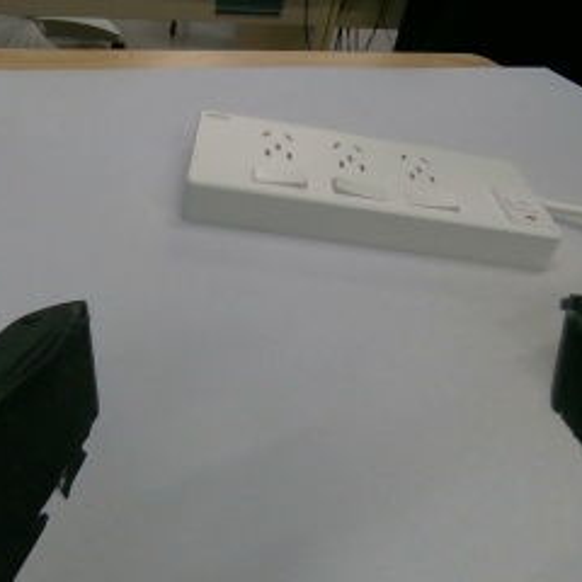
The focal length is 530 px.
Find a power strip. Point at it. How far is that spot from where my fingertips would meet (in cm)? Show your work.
Where the fingertips would meet: pixel (314, 326), depth ≈ 11.4 cm
Power strip: pixel (284, 178), depth ≈ 28.2 cm
Ahead = object depth - fingertip depth = 28.2 - 11.4 = 16.8 cm
Right of the fingertips ≈ -0.1 cm
Down from the fingertips ≈ -6.8 cm
Distance = sqrt(ahead^2 + right^2 + down^2) = sqrt(16.8^2 + (-0.1)^2 + (-6.8)^2) = 18.1 cm
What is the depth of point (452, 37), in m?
1.322
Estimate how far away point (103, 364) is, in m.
0.205
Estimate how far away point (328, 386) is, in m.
0.217
